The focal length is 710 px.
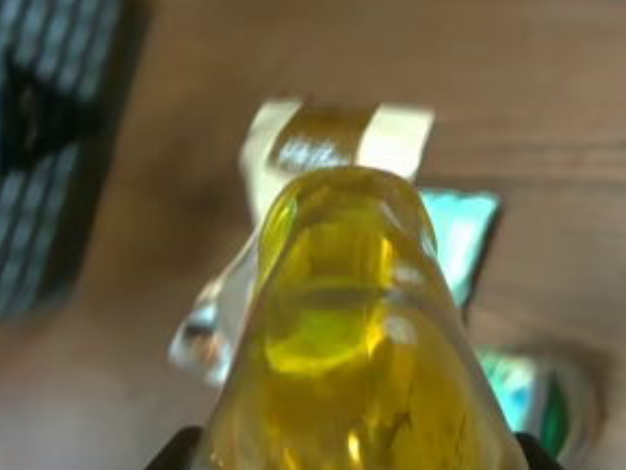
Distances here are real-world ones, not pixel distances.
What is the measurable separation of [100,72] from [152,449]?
0.34 metres

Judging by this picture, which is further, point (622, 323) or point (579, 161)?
point (579, 161)

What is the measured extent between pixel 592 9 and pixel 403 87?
14.2cm

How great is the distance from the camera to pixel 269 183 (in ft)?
1.73

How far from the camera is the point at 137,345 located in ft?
2.10

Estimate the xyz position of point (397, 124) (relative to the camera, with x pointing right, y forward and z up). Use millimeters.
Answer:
(62, 501, 80)

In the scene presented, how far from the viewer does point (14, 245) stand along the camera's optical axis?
64.0cm

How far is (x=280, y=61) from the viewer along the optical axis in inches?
23.37

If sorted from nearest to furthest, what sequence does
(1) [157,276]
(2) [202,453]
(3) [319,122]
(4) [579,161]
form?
(2) [202,453], (4) [579,161], (3) [319,122], (1) [157,276]

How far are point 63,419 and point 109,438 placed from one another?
7.0 centimetres

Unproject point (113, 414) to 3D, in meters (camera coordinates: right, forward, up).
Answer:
(-0.174, 0.645, -0.159)

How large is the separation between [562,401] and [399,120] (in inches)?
9.49

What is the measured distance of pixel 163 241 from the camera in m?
0.64

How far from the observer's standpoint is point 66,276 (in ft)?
2.32

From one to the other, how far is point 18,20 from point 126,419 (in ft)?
1.14

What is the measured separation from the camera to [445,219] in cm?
44.1

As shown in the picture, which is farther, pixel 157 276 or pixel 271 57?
pixel 157 276

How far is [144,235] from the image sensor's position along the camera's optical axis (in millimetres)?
661

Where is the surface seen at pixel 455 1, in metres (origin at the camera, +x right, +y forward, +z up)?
(0.104, 0.496, 0.170)

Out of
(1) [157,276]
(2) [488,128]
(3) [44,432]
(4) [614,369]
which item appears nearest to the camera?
(4) [614,369]

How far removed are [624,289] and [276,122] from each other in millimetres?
286

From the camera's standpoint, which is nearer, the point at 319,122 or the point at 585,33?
the point at 585,33

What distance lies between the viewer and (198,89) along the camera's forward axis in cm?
65.2
